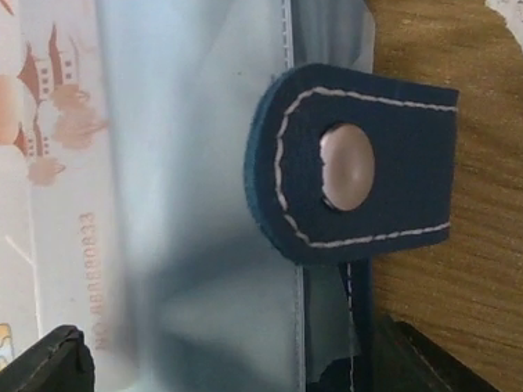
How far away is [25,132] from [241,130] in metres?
0.040

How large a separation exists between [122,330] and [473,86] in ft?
0.249

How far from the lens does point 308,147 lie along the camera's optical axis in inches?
2.56

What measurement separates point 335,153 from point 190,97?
3.5 cm

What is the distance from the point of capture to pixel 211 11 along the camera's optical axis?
0.290 ft

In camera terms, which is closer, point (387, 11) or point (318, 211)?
point (318, 211)

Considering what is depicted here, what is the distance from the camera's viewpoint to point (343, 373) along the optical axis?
0.099 metres

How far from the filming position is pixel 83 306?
101 mm

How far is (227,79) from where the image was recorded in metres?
0.090

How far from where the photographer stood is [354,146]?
0.068 metres

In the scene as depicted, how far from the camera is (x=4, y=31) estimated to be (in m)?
0.094

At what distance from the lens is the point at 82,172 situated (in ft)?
0.321

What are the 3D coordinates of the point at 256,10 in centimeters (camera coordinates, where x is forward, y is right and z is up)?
(8.8, -0.1, 3.0)

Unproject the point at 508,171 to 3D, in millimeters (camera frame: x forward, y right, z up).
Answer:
(91, 41, 4)

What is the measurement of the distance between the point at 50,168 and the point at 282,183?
0.176 ft

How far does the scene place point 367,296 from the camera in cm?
9.7

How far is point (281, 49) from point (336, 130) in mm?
27

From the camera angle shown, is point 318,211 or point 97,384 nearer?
point 318,211

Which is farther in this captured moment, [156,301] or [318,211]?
[156,301]

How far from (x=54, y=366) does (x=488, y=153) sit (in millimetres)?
76

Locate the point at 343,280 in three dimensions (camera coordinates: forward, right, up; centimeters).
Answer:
(9.7, 1.4, -1.5)
